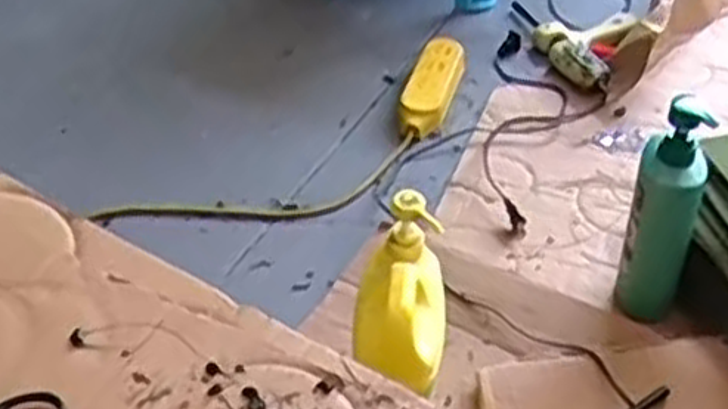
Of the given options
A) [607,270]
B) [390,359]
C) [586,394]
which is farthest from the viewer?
[607,270]

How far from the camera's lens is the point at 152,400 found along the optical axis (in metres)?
0.612

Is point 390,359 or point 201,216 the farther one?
point 201,216

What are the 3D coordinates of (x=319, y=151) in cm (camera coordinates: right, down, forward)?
(-5.5, -6.6, 132.9)

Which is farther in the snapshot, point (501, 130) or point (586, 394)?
point (501, 130)

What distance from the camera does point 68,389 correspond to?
2.018 feet

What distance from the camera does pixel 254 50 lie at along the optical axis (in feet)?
4.697

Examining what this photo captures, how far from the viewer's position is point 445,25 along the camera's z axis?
1524 mm

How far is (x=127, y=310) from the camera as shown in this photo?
661mm

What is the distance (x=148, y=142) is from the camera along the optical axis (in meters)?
1.348

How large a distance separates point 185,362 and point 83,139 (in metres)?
0.765

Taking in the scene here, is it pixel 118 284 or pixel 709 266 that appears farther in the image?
pixel 709 266

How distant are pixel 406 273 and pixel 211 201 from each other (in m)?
0.508

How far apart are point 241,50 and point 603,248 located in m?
0.554

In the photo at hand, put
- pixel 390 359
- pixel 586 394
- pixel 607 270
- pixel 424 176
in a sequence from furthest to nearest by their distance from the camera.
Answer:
pixel 424 176 → pixel 607 270 → pixel 586 394 → pixel 390 359

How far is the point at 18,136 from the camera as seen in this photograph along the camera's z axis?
1.327 meters

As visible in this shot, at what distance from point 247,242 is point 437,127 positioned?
11.92 inches

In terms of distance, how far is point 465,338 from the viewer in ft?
3.581

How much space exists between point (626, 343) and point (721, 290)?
0.109 meters

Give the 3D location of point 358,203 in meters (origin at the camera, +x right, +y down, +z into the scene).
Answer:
(-0.007, -0.002, 1.257)

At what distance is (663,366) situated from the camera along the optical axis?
3.373ft

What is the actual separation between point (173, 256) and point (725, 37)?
871mm

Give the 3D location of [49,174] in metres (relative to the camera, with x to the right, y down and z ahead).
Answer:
(-0.380, -0.035, 1.304)
